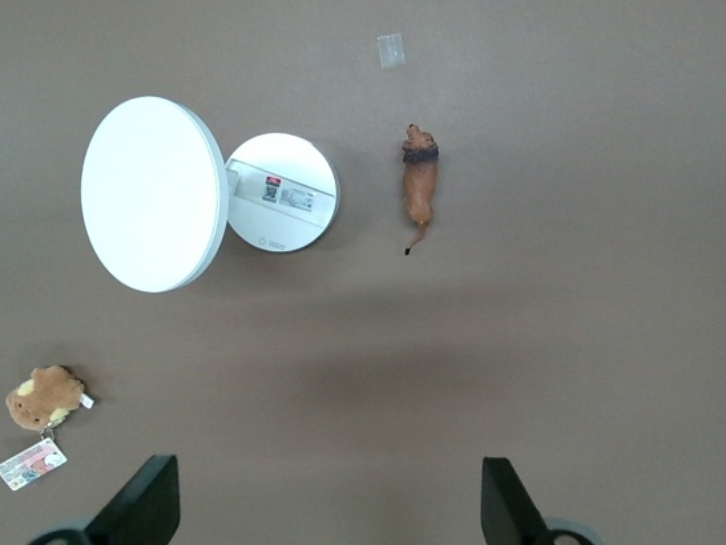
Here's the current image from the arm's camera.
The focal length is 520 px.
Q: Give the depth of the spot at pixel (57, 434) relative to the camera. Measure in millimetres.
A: Roughly 609 mm
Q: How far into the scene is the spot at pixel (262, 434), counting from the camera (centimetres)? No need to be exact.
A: Roughly 59 cm
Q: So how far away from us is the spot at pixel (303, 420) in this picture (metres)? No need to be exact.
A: Roughly 0.59 m
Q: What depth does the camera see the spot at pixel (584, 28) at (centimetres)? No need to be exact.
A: Roughly 50 cm
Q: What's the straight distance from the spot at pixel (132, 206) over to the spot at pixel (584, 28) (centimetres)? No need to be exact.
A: Roughly 45 cm
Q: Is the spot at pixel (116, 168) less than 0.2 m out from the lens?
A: No
